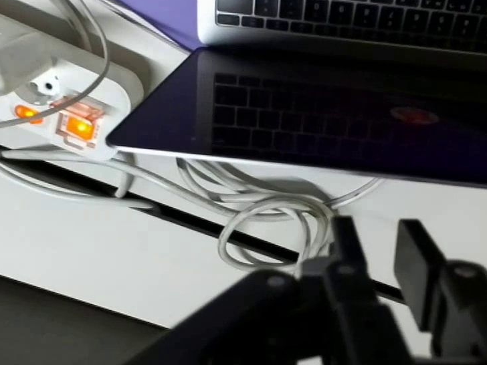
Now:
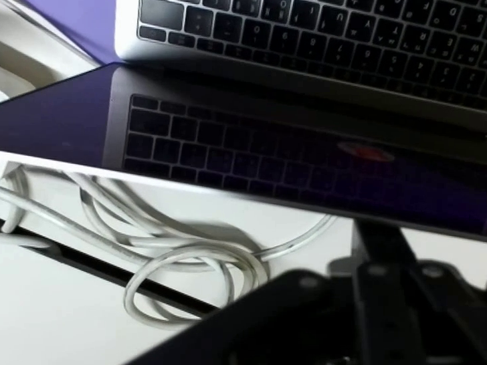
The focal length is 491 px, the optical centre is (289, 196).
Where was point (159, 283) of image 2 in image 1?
[245, 233]
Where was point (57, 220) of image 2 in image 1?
[161, 182]
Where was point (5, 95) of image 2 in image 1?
[120, 86]
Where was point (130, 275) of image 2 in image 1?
[221, 227]
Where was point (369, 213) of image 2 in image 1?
moved
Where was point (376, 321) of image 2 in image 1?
on the gripper
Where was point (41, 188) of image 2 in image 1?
[144, 158]
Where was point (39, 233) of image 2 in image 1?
[144, 196]
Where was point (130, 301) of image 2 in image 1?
[223, 248]
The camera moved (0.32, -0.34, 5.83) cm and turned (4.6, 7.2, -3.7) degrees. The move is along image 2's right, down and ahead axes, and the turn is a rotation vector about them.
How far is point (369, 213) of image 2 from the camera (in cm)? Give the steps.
In image 1: it moved, so can't triangulate
Estimated depth ≈ 16.3 cm
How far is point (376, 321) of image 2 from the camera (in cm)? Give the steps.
In image 1: it moves with the camera, so can't triangulate
Estimated depth ≈ 9.8 cm
